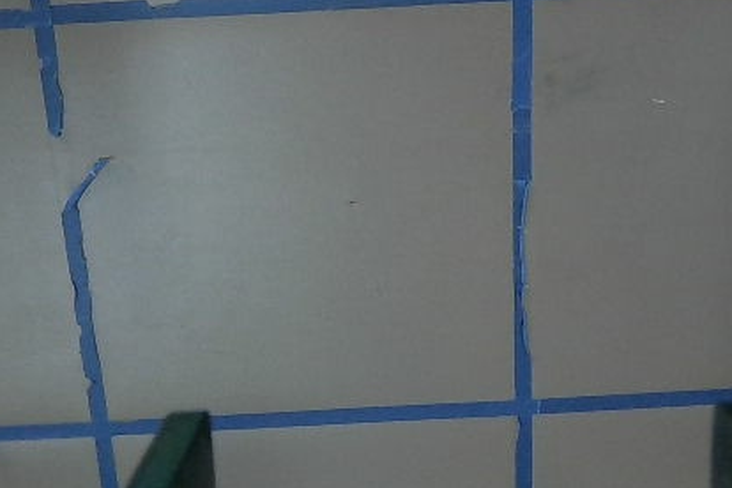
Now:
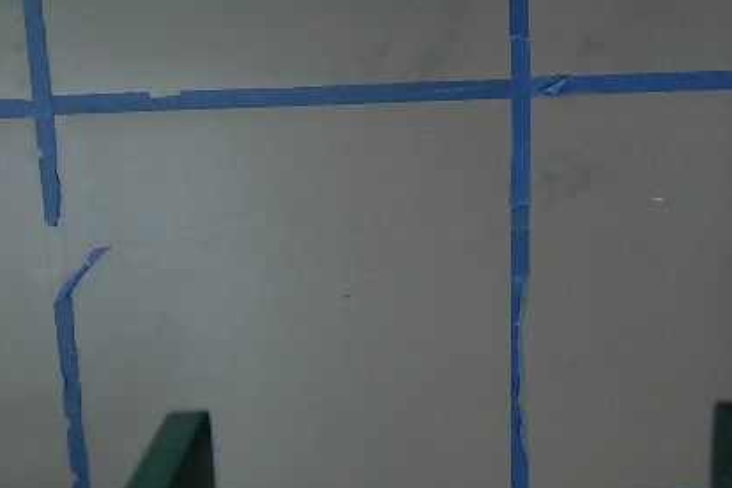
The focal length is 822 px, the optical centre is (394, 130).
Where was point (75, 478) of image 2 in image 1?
[89, 383]
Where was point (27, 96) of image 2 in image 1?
[25, 6]
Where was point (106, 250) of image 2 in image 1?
[111, 159]
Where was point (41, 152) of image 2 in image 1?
[42, 63]
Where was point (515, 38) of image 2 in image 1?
out of view
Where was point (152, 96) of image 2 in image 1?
[152, 4]
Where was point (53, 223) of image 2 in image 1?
[57, 134]
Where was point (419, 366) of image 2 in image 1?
[423, 271]
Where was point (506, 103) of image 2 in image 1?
[507, 5]
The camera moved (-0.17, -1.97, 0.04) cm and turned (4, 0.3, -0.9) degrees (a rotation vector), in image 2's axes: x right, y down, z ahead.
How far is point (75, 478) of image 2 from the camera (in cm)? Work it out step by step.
Same point in image 1: (89, 383)
Lens distortion: small
Without the rotation = (89, 383) rotated by (-4, -0.3, 0.9) degrees = (72, 443)
Parallax in y = 443 - 478 = -35 px
Pixels from centre = 443 - 130 = 313 px
Depth = (focal length · move down - pixels from centre · move ahead) / parallax = (822 · (-1.97) - 313 · 0.04) / (-35) = (-1619.34 - 12.52) / (-35) = -1631.86 / (-35) = 46.6 cm
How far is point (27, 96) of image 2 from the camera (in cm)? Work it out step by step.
Same point in image 1: (25, 6)
Lens distortion: small
Without the rotation = (25, 6) rotated by (-4, -0.3, 0.9) degrees = (24, 58)
Parallax in y = 58 - 96 = -38 px
Pixels from centre = 58 - 130 = -72 px
Depth = (focal length · move down - pixels from centre · move ahead) / parallax = (822 · (-1.97) - (-72) · 0.04) / (-38) = (-1619.34 - (-2.88)) / (-38) = -1616.46 / (-38) = 42.5 cm
